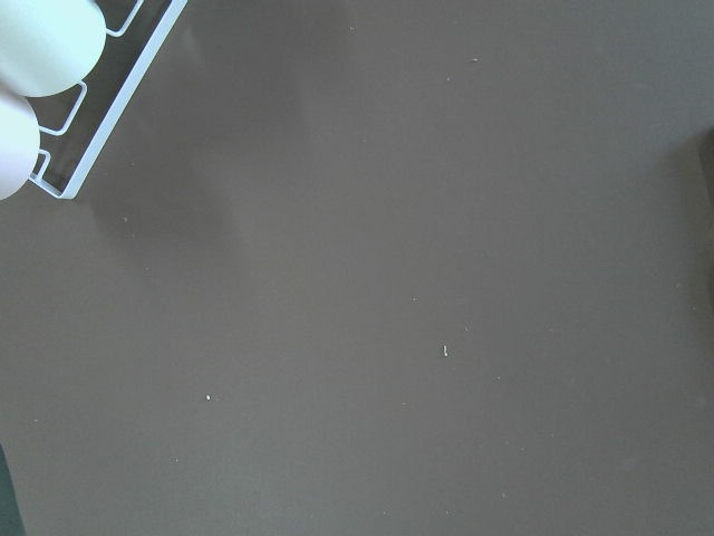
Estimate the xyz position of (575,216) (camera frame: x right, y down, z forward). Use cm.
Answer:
(15.1, -3.8, 36.1)

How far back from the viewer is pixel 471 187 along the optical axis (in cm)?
36.8

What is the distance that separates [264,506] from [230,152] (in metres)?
0.27

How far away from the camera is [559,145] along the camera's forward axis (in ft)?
1.18

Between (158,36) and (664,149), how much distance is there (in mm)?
368

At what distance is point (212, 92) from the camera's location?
38.5 cm

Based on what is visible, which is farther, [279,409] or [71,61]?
[279,409]

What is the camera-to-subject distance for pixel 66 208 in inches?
15.95

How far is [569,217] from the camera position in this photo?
14.22 inches

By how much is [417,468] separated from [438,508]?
0.112ft

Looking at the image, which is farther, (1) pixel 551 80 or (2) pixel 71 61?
(1) pixel 551 80

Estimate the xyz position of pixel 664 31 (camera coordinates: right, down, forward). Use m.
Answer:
(0.205, -0.160, 0.345)

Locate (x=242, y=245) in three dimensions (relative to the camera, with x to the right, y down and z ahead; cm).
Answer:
(-8.6, -2.0, 39.0)

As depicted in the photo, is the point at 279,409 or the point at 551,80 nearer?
the point at 551,80

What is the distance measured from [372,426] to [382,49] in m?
0.27

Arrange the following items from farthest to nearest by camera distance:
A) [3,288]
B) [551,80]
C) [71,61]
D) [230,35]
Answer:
[3,288]
[230,35]
[551,80]
[71,61]

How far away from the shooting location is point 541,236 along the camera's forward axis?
36.4 centimetres

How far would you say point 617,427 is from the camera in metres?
0.37

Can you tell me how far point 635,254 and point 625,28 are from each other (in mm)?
152

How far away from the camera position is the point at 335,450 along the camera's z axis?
0.39m

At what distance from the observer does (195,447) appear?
16.01 inches

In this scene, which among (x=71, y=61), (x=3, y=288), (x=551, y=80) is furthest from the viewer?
(x=3, y=288)

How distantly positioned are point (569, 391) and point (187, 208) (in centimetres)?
31.0
